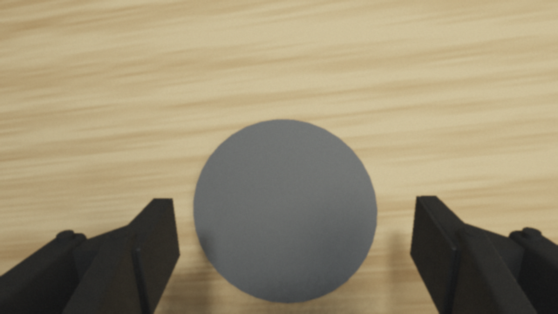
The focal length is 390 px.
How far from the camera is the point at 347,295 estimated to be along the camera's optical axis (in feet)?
0.621

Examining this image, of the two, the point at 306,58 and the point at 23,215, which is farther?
the point at 23,215

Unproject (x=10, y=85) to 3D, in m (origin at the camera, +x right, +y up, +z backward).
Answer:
(-0.144, 0.038, -0.208)

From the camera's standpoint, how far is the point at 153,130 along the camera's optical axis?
0.198 m

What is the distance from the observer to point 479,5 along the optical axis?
0.174 meters

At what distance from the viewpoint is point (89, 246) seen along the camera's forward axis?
107 mm

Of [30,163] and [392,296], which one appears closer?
[392,296]

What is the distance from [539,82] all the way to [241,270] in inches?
6.36

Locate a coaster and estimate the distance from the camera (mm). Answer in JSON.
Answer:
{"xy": [285, 211], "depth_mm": 187}

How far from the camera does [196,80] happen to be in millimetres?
194

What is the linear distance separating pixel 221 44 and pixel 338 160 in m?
0.080

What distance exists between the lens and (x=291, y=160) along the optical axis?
0.608 ft

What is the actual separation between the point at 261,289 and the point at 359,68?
0.116 m

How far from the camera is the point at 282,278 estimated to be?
0.620 feet

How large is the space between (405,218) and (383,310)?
0.152 feet

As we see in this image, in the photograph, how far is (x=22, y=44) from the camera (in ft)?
0.675

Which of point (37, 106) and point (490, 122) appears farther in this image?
point (37, 106)

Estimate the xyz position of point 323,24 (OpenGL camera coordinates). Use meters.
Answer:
(0.021, 0.062, -0.184)
